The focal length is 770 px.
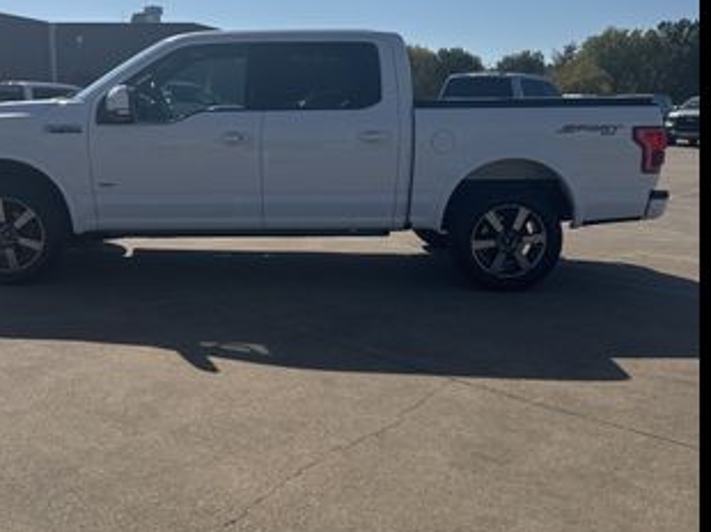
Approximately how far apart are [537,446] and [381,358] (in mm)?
1302

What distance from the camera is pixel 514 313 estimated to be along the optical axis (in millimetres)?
5807

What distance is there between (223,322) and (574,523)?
3017 mm

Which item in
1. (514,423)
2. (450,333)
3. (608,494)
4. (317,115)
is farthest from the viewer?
(317,115)

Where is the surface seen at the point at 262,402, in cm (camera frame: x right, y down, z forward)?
(-48, 69, 391)

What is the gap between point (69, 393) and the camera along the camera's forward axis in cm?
395

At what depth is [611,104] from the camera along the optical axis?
633 centimetres

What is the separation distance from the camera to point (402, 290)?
253 inches

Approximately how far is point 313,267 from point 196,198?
1.53 metres

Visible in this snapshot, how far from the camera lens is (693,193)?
1467cm

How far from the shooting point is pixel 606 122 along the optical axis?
6.28m

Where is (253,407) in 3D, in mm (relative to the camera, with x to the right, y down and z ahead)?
(-515, 706, 3849)

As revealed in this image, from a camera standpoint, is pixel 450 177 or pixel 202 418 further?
pixel 450 177

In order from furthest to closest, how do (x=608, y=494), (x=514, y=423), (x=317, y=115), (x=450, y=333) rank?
(x=317, y=115) > (x=450, y=333) > (x=514, y=423) > (x=608, y=494)

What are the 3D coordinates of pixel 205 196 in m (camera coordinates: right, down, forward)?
(-1.24, -0.58, 6.20)

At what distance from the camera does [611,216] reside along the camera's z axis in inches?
255

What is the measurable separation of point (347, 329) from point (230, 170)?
1791 mm

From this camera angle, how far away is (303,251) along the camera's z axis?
26.3 ft

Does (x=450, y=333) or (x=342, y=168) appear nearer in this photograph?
(x=450, y=333)

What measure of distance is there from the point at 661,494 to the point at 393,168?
3624 millimetres

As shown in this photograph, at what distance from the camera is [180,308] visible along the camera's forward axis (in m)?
5.67

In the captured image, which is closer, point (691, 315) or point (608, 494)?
point (608, 494)

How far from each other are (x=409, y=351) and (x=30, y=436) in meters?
2.28
